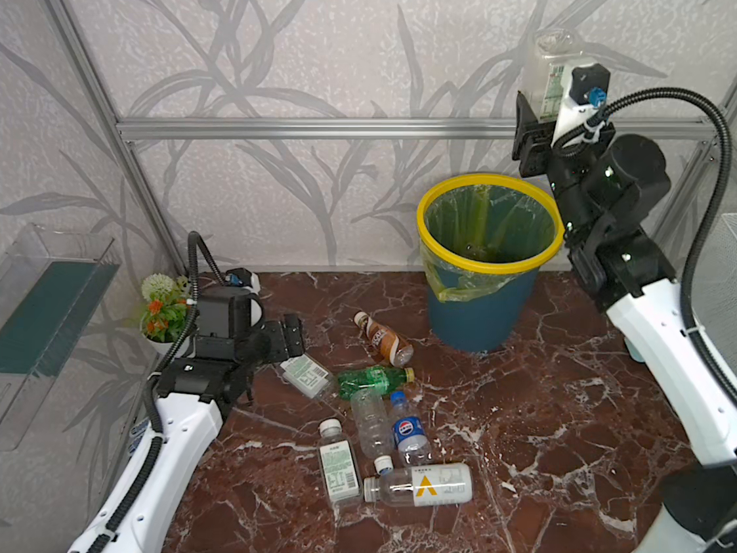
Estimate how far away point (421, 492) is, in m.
0.818
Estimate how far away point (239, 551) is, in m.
0.821
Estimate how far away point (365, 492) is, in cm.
83.5
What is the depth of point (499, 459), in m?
0.922
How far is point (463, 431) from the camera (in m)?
0.957
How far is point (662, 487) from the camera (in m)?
0.515
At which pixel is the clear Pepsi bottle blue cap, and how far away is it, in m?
(413, 446), 0.872 m
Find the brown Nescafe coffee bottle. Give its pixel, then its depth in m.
(385, 347), 1.025 m
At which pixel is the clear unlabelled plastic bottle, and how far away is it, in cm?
(371, 410), 92.8 cm
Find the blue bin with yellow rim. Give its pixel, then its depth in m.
(479, 303), 0.892 m
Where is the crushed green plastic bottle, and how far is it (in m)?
(371, 378), 0.994 m
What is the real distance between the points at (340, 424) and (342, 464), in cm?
9.3
